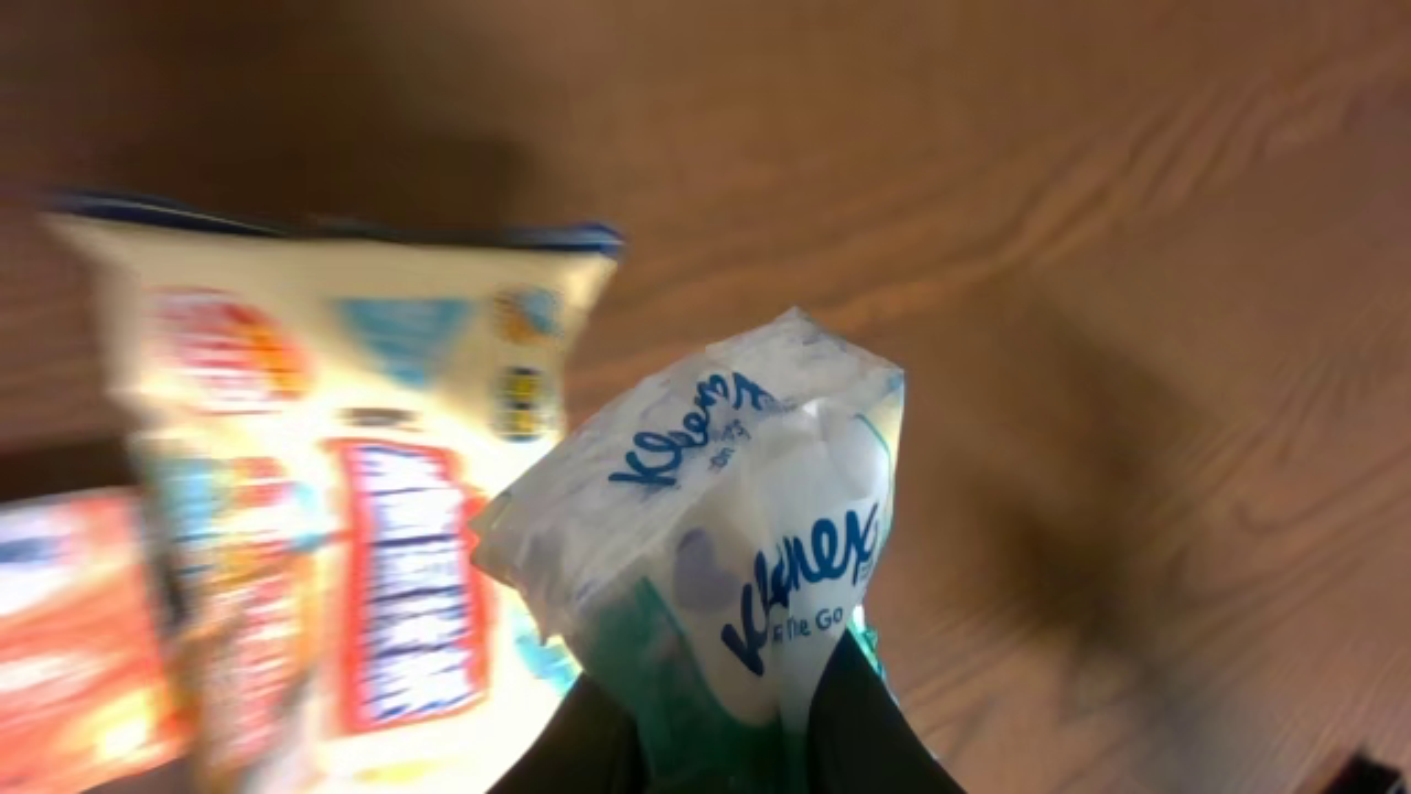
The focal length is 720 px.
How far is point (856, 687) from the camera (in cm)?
6.7
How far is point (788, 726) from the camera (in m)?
0.068
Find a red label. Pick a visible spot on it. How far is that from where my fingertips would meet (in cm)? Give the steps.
Where the fingertips would meet: pixel (702, 651), depth: about 9.5 cm
Red label: pixel (419, 609), depth: about 19.4 cm
Ahead = object depth - fingertip depth = 19.4 - 9.5 = 9.9 cm
Right of the fingertips: about -7.8 cm
Down from the fingertips: about 2.4 cm
Straight-line distance = sqrt(ahead^2 + right^2 + down^2) = sqrt(9.9^2 + (-7.8)^2 + 2.4^2) = 12.8 cm
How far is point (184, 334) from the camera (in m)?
0.175
